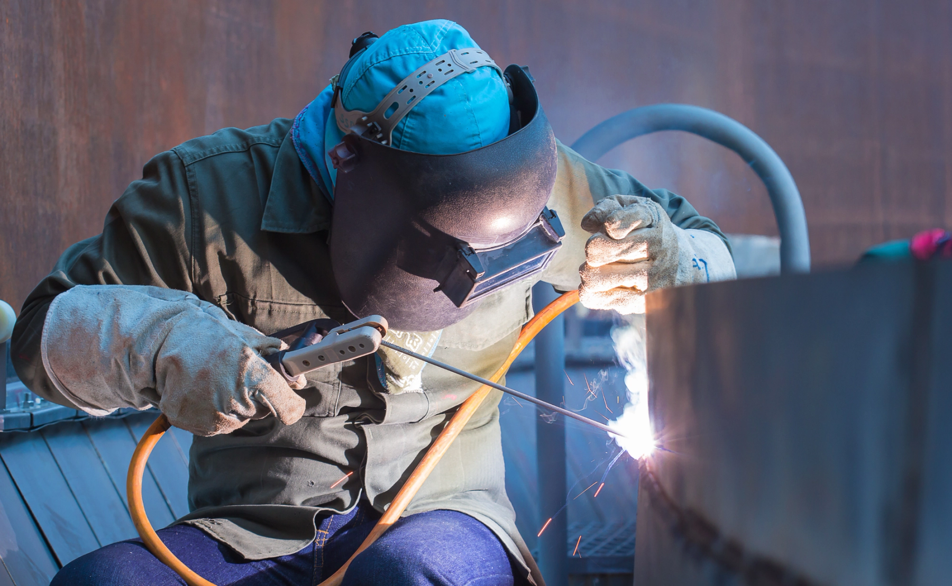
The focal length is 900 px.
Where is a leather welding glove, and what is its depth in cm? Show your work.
Pixel: (162, 358)
Endpoints: (44, 326), (303, 400)
Size in the image = sqrt((303 - 44)^2 + (400 - 326)^2) = 269 px
Real size: about 25.9 cm
Distance = focal length * real size / size in the image = 900 * 25.9 / 269 = 86.7 cm
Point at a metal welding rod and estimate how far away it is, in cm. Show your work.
Pixel: (502, 387)
Endpoints: (380, 341), (625, 437)
Size in the image = sqrt((625 - 380)^2 + (437 - 341)^2) = 263 px
Real size: about 25.9 cm
Distance = focal length * real size / size in the image = 900 * 25.9 / 263 = 88.6 cm
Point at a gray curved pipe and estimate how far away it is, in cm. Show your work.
Pixel: (723, 138)
Endpoints: (628, 111), (804, 214)
Size in the image = sqrt((804 - 628)^2 + (214 - 111)^2) = 204 px
Real size: about 29.1 cm
Distance = focal length * real size / size in the image = 900 * 29.1 / 204 = 128.4 cm
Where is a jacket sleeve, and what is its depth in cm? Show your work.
Pixel: (115, 259)
Endpoints: (14, 368), (188, 182)
Size in the image = sqrt((188 - 14)^2 + (368 - 182)^2) = 255 px
Real size: about 27.3 cm
Distance = focal length * real size / size in the image = 900 * 27.3 / 255 = 96.4 cm
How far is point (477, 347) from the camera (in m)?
1.104
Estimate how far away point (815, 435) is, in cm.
53.3
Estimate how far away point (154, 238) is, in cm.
96.4
